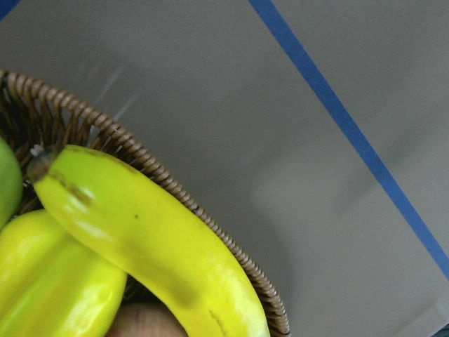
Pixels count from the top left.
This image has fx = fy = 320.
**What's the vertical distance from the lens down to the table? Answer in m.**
about 0.20 meters

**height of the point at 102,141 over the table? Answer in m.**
about 0.04 meters

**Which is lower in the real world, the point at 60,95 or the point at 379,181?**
the point at 379,181

